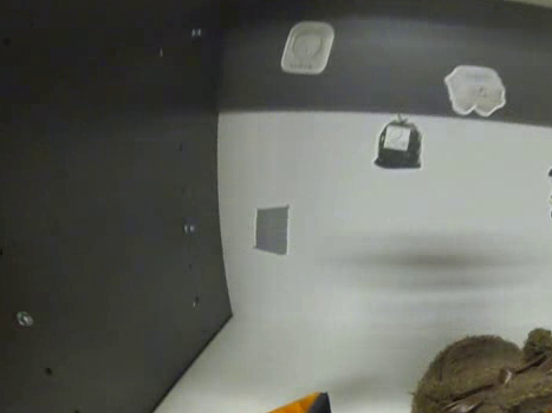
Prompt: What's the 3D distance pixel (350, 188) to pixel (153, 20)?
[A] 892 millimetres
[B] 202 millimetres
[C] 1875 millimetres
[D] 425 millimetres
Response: B

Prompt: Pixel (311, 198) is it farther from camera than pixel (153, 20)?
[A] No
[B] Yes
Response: B

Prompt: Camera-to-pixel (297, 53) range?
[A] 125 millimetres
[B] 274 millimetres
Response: B

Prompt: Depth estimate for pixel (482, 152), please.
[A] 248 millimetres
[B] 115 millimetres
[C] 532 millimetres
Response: A

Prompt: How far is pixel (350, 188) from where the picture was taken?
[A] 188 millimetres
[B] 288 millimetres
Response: B

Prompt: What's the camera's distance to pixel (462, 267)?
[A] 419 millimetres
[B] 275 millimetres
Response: B

